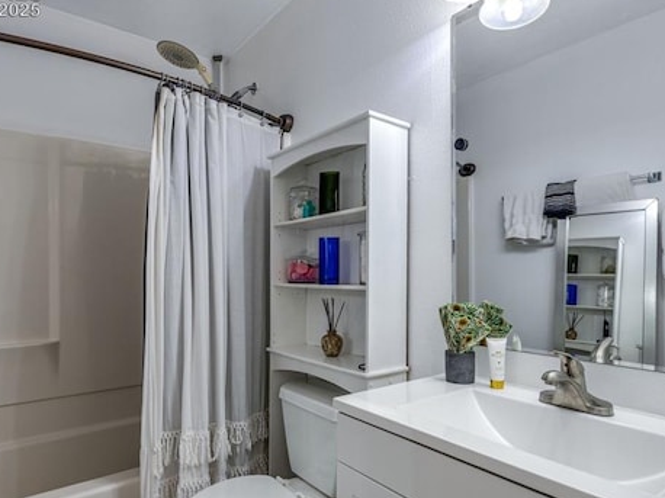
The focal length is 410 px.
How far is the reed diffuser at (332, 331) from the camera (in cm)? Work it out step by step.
Edge pixels: (333, 297), (332, 358)
Real size ≈ 24.4 cm
Apparent size = sqrt((333 - 332)^2 + (358 - 297)^2) = 61 px
Depth = focal length * real size / apparent size = 410 * 24.4 / 61 = 164.0 cm
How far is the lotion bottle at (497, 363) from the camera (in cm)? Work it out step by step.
Edge pixels: (496, 337), (496, 389)
Real size ≈ 14.9 cm
Apparent size = 389 - 337 = 52 px
Depth = focal length * real size / apparent size = 410 * 14.9 / 52 = 117.5 cm
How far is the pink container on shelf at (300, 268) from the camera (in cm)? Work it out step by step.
Edge pixels: (286, 269), (318, 269)
Real size ≈ 13.9 cm
Apparent size = 318 - 286 = 32 px
Depth = focal length * real size / apparent size = 410 * 13.9 / 32 = 178.1 cm
